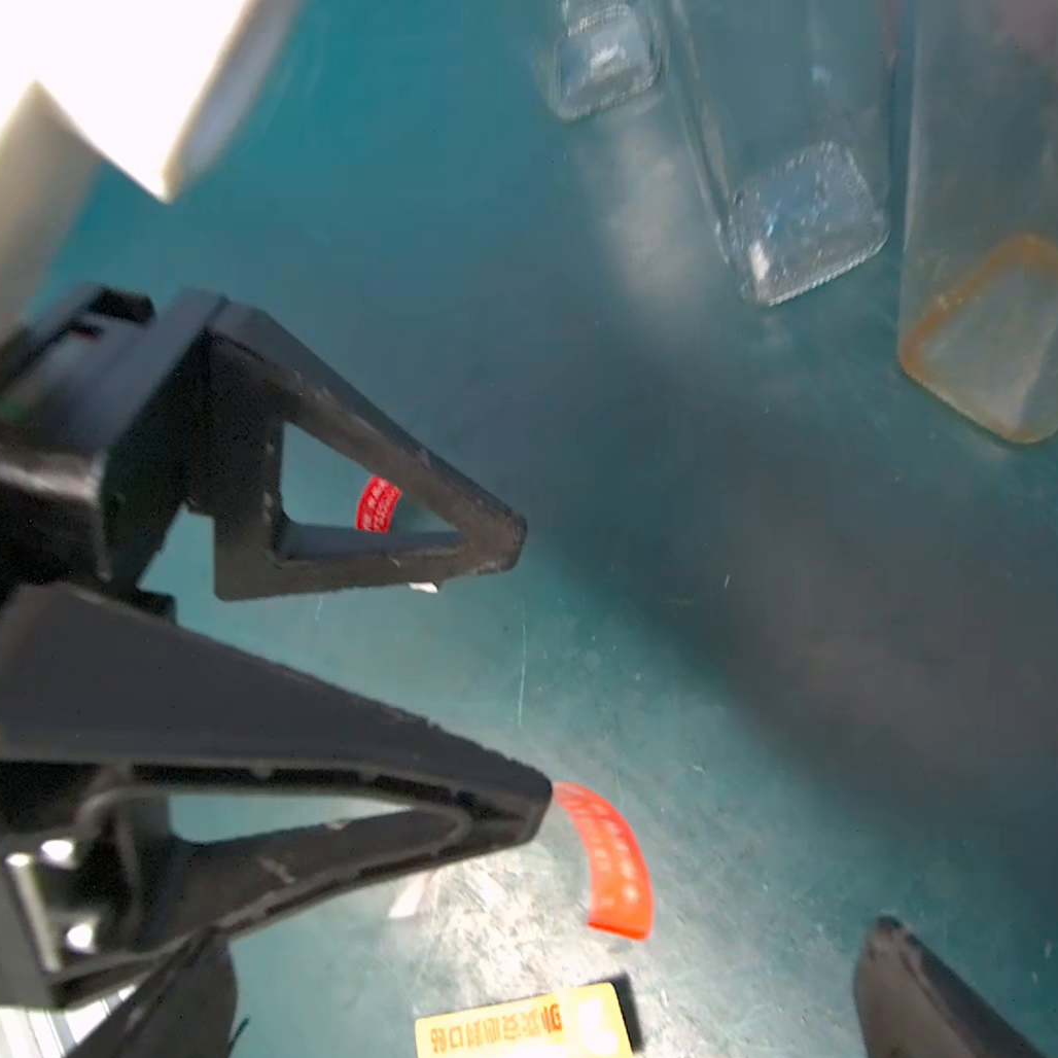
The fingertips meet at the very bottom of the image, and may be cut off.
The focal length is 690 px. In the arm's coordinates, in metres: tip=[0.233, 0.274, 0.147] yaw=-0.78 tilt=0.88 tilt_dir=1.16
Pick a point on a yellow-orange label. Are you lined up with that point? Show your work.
Yellow-orange label: at (545, 1035)
Spot straight below the gripper: (715, 899)
Gap right in the image ≈ -0.057 m
Gap up in the image ≈ -0.040 m
Image right, in the arm's axes = (cos(yaw), sin(yaw)) = (cos(-0.78), sin(-0.78)) = (0.711, -0.703)
Image up, in the arm's axes = (-sin(yaw), cos(yaw)) = (0.703, 0.711)
Move = gap right × image right + gap up × image up = -0.057 × (0.711, -0.703) + (-0.040) × (0.703, 0.711) = (-0.069, 0.012) m
Goal = tip + move = (0.233, 0.274) + (-0.069, 0.012) = (0.164, 0.286) m
Length of the move = √((-0.069)² + 0.012²) = 0.070 m
Lined up (within 0.02 m)? 0.070 ≥ 0.02, so no
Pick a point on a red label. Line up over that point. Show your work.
Red label: at (622, 885)
Spot straight below the gripper: (715, 899)
Gap right in the image ≈ -0.030 m
Gap up in the image ≈ 0.004 m
Image right, in the arm's axes = (cos(yaw), sin(yaw)) = (cos(-0.78), sin(-0.78)) = (0.711, -0.703)
Image up, in the arm's axes = (-sin(yaw), cos(yaw)) = (0.703, 0.711)
Move = gap right × image right + gap up × image up = -0.030 × (0.711, -0.703) + 0.004 × (0.703, 0.711) = (-0.019, 0.024) m
Goal = tip + move = (0.233, 0.274) + (-0.019, 0.024) = (0.214, 0.298) m
Length of the move = √((-0.019)² + 0.024²) = 0.031 m
Lined up to begin with (within 0.02 m)? 0.031 ≥ 0.02, so no
